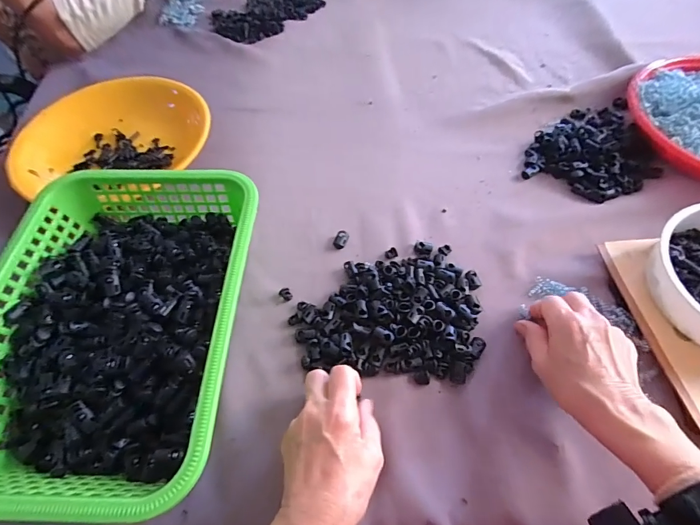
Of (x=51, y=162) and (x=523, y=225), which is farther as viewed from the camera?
(x=51, y=162)

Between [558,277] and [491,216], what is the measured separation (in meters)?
0.101

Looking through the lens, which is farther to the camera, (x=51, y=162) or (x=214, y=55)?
(x=214, y=55)

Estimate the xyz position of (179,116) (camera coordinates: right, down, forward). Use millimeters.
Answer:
(-228, -195, 501)

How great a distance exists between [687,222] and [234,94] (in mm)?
609

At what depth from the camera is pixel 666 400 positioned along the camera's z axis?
1.084 ft

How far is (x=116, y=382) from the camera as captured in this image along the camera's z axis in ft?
0.968

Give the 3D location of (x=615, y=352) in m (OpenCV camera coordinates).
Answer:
(0.206, 0.070, 0.291)

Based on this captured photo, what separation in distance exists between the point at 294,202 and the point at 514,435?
1.105 feet

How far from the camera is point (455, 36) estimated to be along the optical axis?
25.54 inches

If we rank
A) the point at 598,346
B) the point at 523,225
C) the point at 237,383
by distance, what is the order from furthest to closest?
1. the point at 523,225
2. the point at 237,383
3. the point at 598,346

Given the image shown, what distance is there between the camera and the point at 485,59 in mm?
615

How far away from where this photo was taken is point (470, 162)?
500 millimetres

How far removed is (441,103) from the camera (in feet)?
1.820

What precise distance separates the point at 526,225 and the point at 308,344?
0.285m

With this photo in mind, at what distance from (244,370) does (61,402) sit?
0.466 feet

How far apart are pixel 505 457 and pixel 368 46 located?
0.639 m

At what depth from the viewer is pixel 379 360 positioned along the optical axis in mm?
349

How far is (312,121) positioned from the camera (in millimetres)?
544

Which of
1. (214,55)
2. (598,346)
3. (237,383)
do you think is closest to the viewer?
(598,346)

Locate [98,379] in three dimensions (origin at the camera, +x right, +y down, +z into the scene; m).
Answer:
(-0.200, 0.093, 0.298)

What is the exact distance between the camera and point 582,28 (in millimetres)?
648

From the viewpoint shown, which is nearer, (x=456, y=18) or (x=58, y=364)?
(x=58, y=364)
